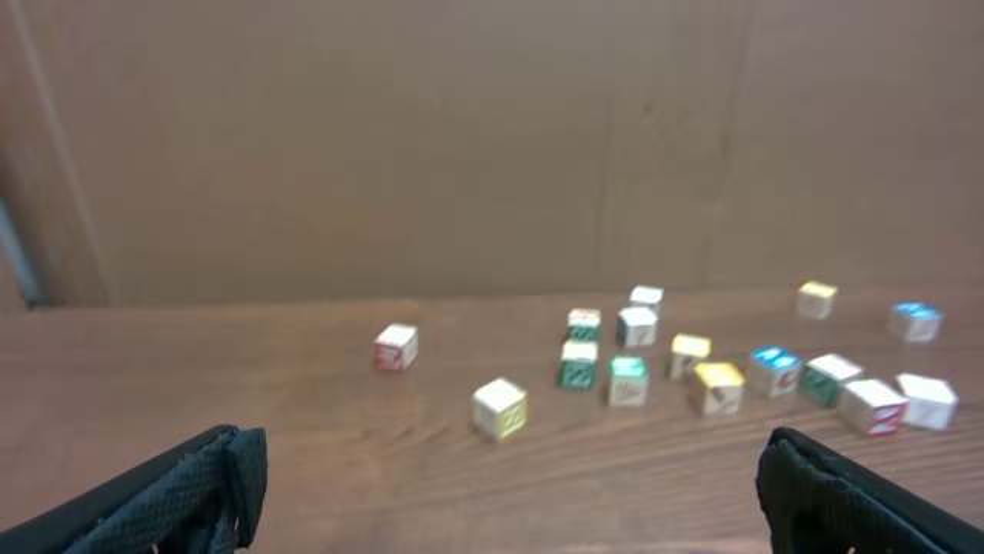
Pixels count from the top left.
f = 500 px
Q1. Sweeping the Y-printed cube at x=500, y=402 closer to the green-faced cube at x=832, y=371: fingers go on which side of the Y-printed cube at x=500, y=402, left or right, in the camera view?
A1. Left

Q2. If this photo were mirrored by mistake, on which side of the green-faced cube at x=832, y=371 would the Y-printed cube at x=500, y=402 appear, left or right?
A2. Right

